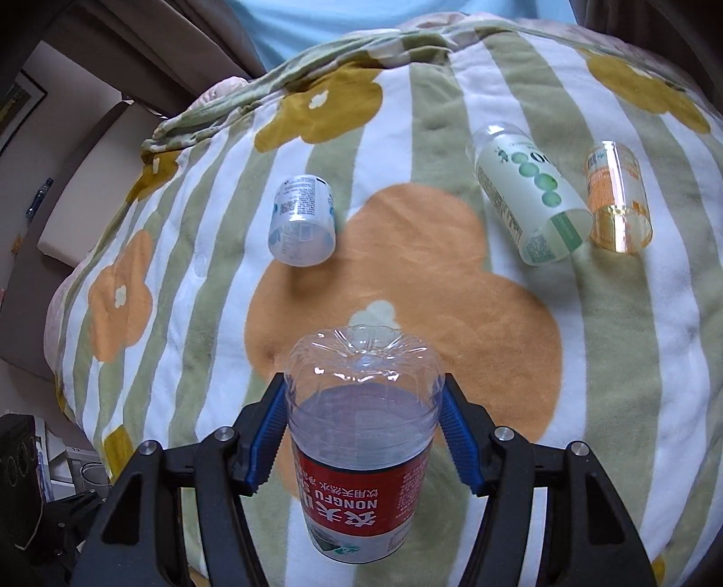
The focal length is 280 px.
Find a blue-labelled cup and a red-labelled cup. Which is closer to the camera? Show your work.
Blue-labelled cup: at (301, 221), depth ≈ 20.4 cm
Red-labelled cup: at (359, 433), depth ≈ 8.8 cm
Compare the depths: 8.8 < 20.4
Closer to the camera: red-labelled cup
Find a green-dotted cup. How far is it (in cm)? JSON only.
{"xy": [528, 198], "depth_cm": 13.2}
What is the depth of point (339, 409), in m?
0.090
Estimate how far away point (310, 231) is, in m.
0.211
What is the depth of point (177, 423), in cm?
25.8
